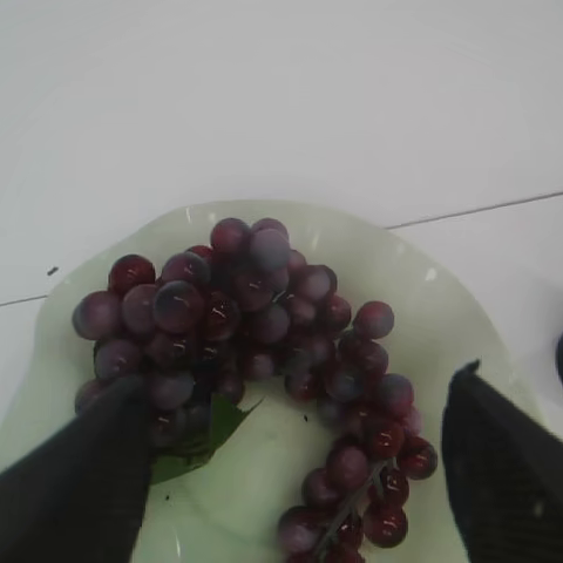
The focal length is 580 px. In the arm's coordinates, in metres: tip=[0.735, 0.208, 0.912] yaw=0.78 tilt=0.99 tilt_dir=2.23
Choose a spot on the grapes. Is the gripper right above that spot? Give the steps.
Grapes: at (231, 305)
Where the gripper would land: (230, 551)
Error right in the image ≈ -0.012 m
Error up in the image ≈ 0.071 m
Image right, in the arm's axes = (cos(yaw), sin(yaw)) = (cos(0.78), sin(0.78)) = (0.711, 0.703)
Image up, in the arm's axes = (-sin(yaw), cos(yaw)) = (-0.703, 0.711)
Move = error right · image right + error up · image up = -0.012 · (0.711, 0.703) + 0.071 · (-0.703, 0.711) = (-0.058, 0.042) m
Goal = tip + move = (0.735, 0.208) + (-0.058, 0.042) = (0.677, 0.250) m
Length of the move = √((-0.058)² + 0.042²) = 0.072 m
Lined up (within 0.02 m)? 0.072 ≥ 0.02, so no
